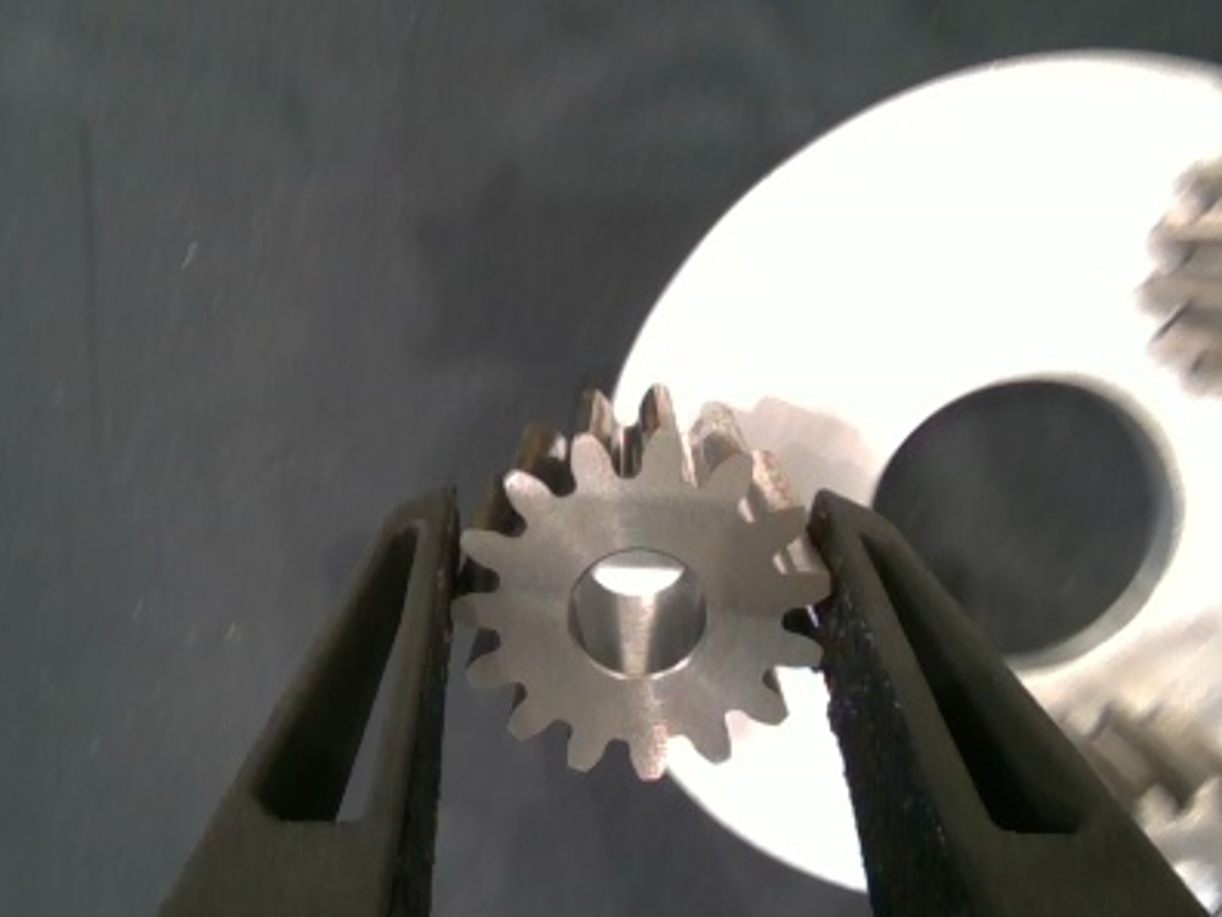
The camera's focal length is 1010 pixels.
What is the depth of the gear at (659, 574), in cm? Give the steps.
Actual span ≈ 3.9 cm
Opposite edges: (507, 685), (782, 486)
Span in the image = sqrt((782 - 507)^2 + (685 - 486)^2) = 339 px
Depth = focal length * actual span / span in the image = 1010 * 3.9 / 339 = 11.6 cm
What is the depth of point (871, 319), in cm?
15.1
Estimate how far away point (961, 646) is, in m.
0.095
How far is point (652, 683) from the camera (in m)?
0.116
